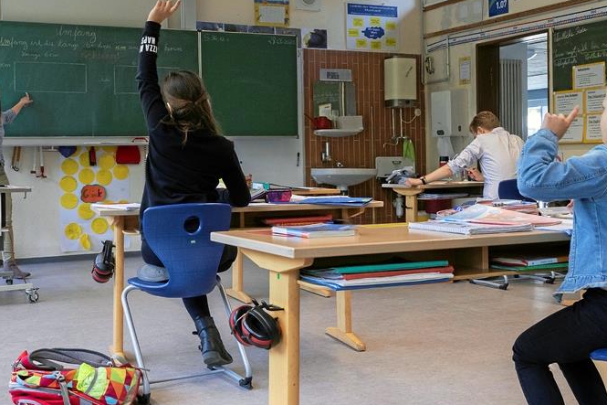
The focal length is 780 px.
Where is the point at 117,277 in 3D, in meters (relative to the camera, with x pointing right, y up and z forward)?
(-0.84, -0.34, 3.61)

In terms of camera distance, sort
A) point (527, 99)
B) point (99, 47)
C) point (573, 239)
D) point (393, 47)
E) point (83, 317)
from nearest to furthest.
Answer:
point (573, 239), point (83, 317), point (99, 47), point (393, 47), point (527, 99)

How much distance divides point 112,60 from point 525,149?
18.6 feet

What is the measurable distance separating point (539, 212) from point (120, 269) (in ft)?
6.38

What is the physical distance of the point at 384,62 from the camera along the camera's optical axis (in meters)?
8.33

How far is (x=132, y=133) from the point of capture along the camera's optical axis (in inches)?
280

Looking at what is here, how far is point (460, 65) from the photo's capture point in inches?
316

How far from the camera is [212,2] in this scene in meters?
7.53

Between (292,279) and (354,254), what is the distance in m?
0.17

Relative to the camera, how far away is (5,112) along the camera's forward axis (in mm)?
6134

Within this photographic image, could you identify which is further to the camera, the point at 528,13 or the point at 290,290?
the point at 528,13

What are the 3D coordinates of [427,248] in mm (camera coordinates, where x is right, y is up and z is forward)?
(309, -113, 1947)

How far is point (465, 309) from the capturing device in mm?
4715

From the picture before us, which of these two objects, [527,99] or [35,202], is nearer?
[35,202]

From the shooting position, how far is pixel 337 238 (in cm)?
204

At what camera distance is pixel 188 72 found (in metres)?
3.20

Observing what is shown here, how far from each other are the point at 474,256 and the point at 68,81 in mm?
5425

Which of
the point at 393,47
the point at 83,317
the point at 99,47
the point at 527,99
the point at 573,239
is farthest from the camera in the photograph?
the point at 527,99

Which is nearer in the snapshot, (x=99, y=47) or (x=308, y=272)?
(x=308, y=272)

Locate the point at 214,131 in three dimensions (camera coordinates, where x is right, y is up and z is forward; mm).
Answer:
(-367, 294, 3220)

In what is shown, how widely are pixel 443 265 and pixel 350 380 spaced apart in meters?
1.30

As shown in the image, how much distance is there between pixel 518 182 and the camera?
1.90 meters

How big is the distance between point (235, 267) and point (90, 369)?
2337 millimetres
